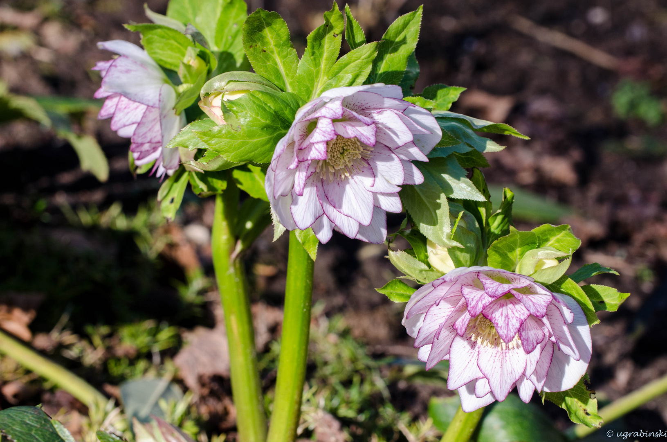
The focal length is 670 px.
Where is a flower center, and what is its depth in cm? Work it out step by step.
Position in the image: (343, 157)
Opposite edges: (320, 172), (365, 145)
Size in the image = √((365 − 320)² + (172 − 145)²) = 52 px
Real size ≈ 2.0 cm
Distance from the camera = focal length × real size / size in the image = 670 × 2.0 / 52 = 25.8 cm
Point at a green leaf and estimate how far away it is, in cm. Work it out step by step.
Position in the image: (252, 127)
Opposite edges: (215, 151), (298, 99)
Size in the image = √((298 − 215)² + (151 − 99)²) = 98 px
Real size ≈ 3.3 cm
Distance from the camera = focal length × real size / size in the image = 670 × 3.3 / 98 = 22.6 cm
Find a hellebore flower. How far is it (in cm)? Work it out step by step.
Position in the image: (499, 334)
Opposite edges: (405, 312), (589, 357)
Size in the image = √((589 − 405)² + (357 − 312)²) = 189 px
Real size ≈ 6.9 cm
Distance from the camera = focal length × real size / size in the image = 670 × 6.9 / 189 = 24.5 cm
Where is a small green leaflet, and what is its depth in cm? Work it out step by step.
Position in the image: (271, 49)
Opposite edges: (253, 12), (290, 91)
Size in the image = √((290 − 253)² + (91 − 12)²) = 87 px
Real size ≈ 3.2 cm
Distance from the camera = focal length × real size / size in the image = 670 × 3.2 / 87 = 24.6 cm
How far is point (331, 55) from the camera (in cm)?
24.1
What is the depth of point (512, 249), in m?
0.25
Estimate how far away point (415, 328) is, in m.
0.26
